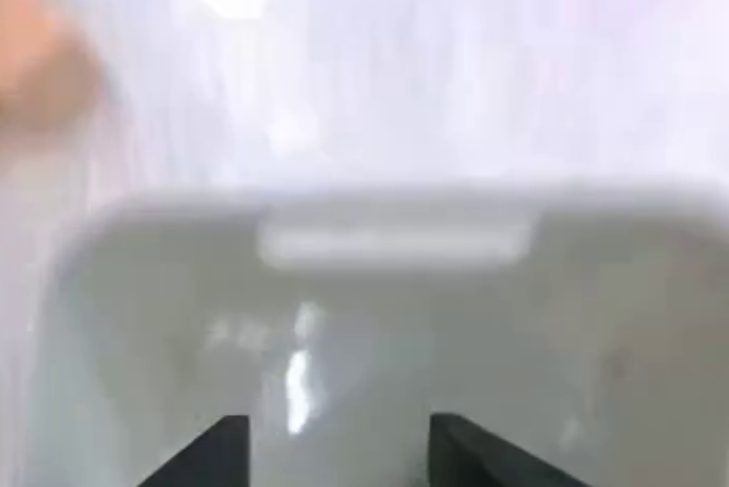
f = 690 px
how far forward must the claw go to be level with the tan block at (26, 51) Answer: 121 mm
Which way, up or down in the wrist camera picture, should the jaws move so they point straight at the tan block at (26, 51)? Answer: up
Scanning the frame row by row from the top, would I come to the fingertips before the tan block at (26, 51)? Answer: no
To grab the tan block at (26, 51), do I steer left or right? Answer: left
